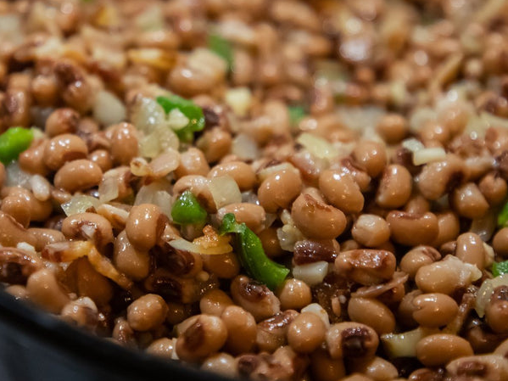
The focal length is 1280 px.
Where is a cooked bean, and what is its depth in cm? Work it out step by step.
Location: (318, 218)
Edges: (293, 204), (343, 231)
Size in pixels = sqrt((343 - 293)^2 + (231 - 204)^2) = 57 px
True size: about 1.2 cm
Depth = focal length * true size / size in pixels = 1280 * 1.2 / 57 = 26.9 cm
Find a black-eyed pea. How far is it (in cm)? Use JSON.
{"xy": [486, 369], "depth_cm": 24.6}
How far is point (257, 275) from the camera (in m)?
0.266
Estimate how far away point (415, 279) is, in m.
0.268
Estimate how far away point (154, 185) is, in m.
0.277
